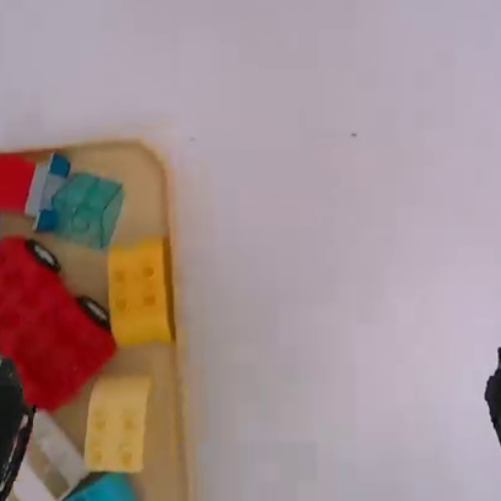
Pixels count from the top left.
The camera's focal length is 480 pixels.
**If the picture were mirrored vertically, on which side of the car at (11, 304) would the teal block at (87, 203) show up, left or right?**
right

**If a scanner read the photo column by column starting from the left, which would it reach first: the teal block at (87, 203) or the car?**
the car

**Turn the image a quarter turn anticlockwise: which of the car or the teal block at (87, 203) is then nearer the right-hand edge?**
the car

